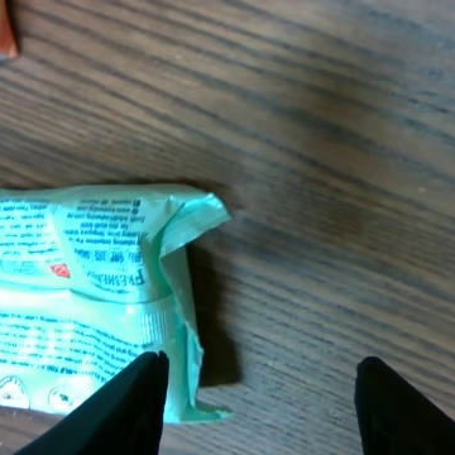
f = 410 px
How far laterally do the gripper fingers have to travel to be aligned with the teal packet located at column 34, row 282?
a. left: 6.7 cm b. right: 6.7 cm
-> a.
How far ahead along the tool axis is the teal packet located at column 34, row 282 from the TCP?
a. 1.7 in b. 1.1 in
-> b.
